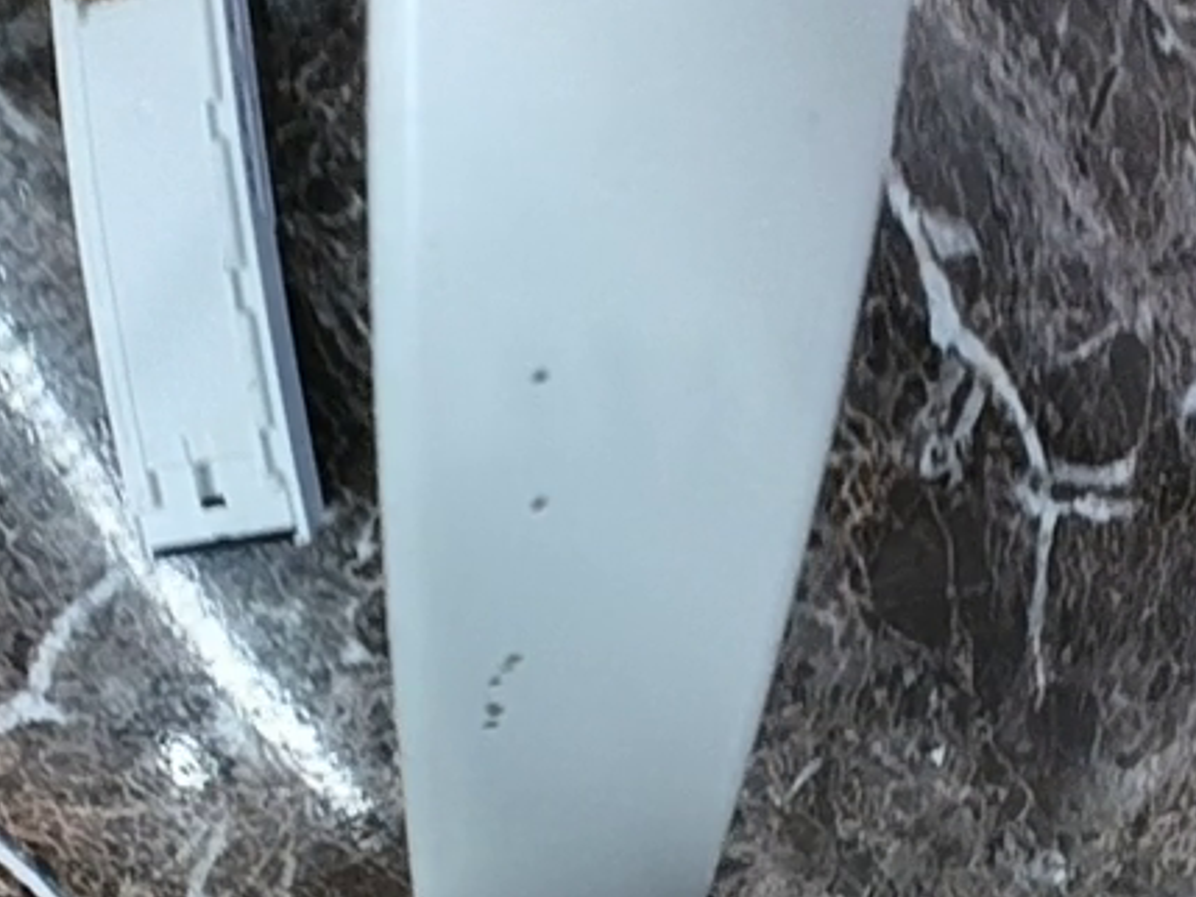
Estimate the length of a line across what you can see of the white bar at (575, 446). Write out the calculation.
Actual size ≈ 2.9 cm
Edge pixels: (380, 445), (826, 449)
Size in pixels = √((826 − 380)² + (449 − 445)²) = 446 px
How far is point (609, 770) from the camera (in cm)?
7.3
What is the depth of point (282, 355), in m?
0.143
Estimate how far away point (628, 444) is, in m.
0.059
